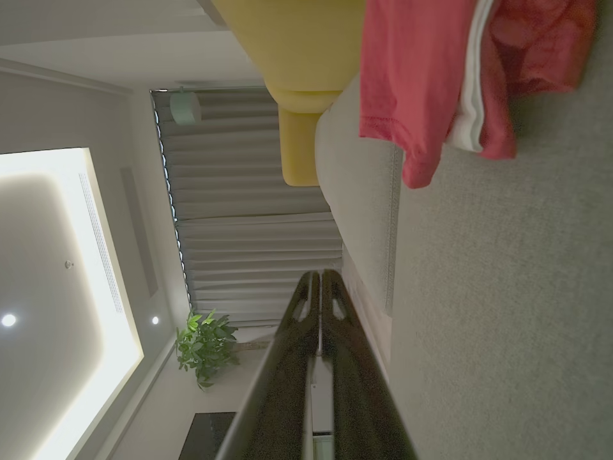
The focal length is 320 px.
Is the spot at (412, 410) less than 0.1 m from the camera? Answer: no
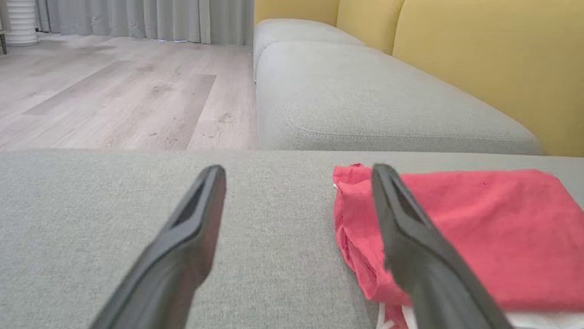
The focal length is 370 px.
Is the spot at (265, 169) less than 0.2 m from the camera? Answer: no
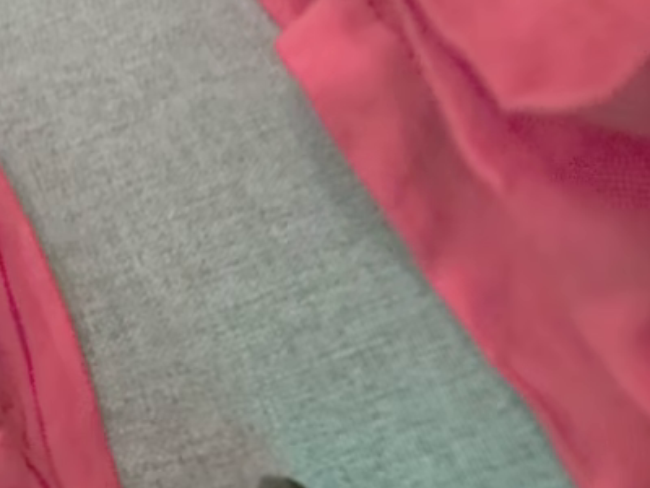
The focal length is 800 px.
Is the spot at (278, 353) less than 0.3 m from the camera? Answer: yes
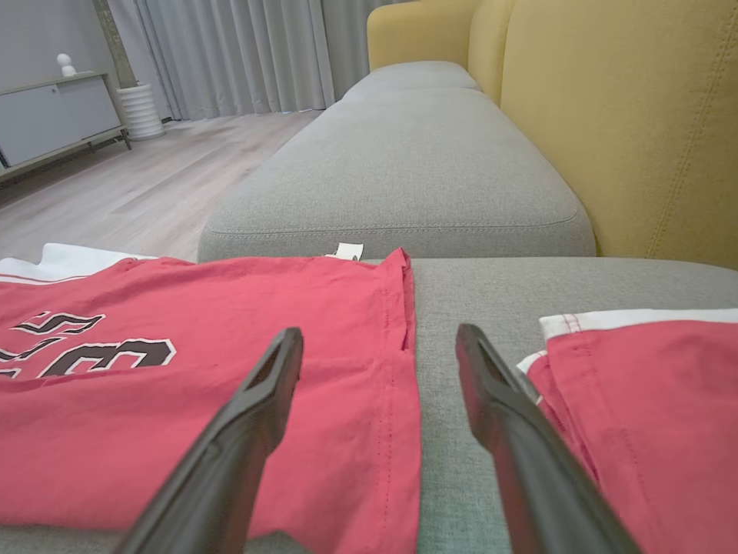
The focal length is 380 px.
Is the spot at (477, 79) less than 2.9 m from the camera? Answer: yes
